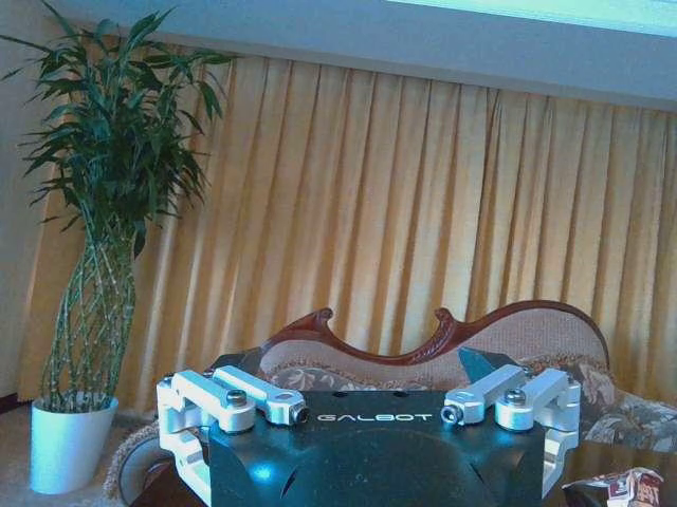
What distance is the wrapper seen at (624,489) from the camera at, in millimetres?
505 millimetres

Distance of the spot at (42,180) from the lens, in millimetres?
2447 millimetres

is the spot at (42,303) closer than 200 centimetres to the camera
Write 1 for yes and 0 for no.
0

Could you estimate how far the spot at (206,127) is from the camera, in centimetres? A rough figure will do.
255 centimetres

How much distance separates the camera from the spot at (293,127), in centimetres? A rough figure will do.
258 centimetres

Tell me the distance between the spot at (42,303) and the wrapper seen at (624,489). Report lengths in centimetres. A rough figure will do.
293 centimetres

